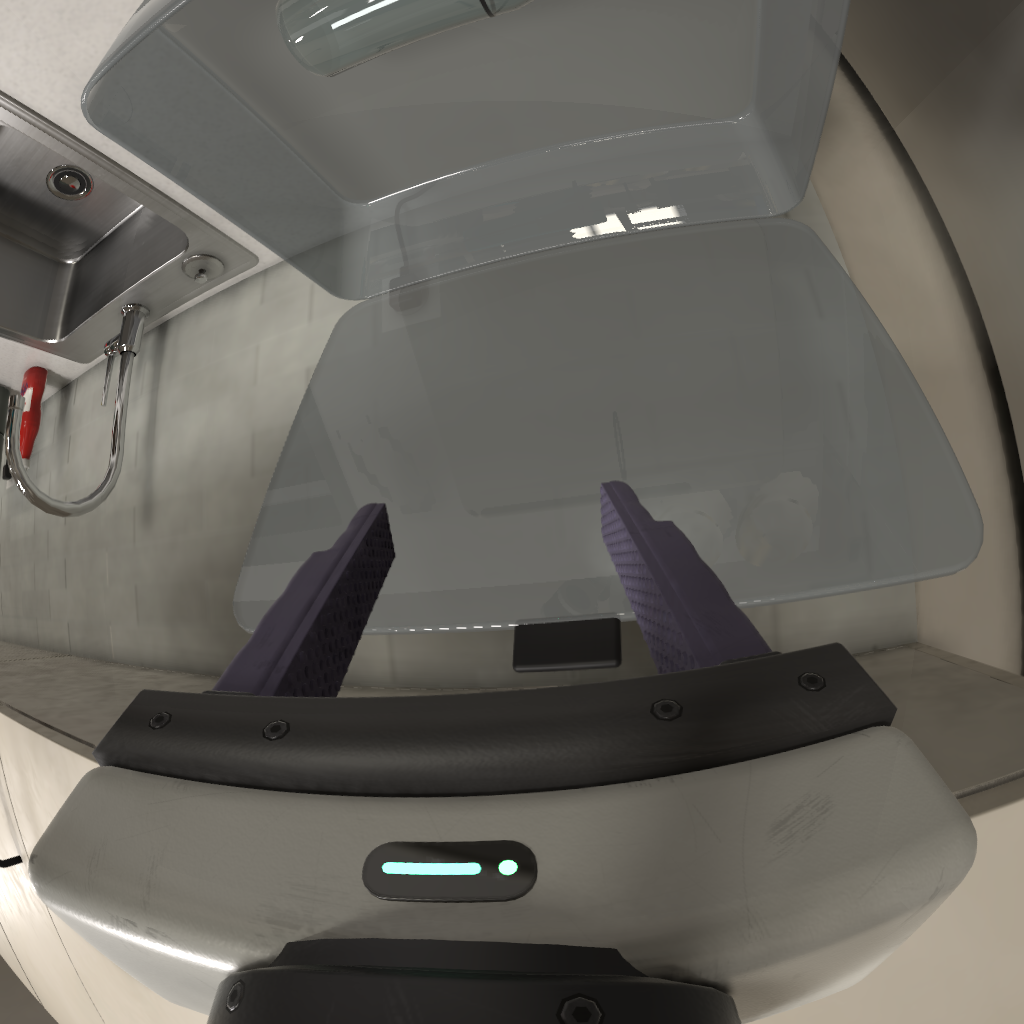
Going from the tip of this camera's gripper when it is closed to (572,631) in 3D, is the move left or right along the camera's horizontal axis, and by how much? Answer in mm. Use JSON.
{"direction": "right", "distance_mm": 34}

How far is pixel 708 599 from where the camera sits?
114 mm

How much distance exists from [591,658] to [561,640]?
0.017 metres

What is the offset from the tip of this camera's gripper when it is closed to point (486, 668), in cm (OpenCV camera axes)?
(-1.9, 15.6, 30.8)

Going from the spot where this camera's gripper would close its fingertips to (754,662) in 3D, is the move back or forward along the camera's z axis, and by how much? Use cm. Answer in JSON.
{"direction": "back", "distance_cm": 13.3}

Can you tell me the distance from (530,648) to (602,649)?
0.033 metres

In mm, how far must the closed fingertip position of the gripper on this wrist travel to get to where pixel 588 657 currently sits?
73

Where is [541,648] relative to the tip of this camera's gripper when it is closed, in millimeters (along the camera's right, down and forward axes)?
(20, 58, 22)

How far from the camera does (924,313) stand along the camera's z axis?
1.356 ft

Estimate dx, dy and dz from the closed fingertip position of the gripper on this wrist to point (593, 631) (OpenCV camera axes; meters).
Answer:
(0.043, 0.050, 0.019)

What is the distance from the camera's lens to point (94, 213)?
59.5 cm

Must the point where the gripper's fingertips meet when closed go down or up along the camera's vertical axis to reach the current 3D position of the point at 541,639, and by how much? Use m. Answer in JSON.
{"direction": "down", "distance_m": 0.054}

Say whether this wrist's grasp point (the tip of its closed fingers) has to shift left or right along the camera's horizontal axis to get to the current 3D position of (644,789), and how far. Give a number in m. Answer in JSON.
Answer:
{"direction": "right", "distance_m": 0.023}

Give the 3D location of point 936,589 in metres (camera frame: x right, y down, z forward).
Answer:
(0.419, 0.076, 0.394)

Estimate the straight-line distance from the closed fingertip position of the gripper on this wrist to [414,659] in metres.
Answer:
0.379

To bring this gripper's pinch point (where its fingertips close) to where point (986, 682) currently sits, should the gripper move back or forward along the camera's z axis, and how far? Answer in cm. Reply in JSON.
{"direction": "forward", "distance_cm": 2.6}

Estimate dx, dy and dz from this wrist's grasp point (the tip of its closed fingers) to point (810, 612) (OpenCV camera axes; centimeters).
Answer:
(28.6, 9.1, 22.2)

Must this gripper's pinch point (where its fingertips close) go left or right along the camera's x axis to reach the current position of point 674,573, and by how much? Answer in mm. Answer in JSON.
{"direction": "right", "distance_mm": 48}

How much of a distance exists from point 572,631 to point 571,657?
0.012 meters

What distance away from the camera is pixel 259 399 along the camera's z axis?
0.642 meters
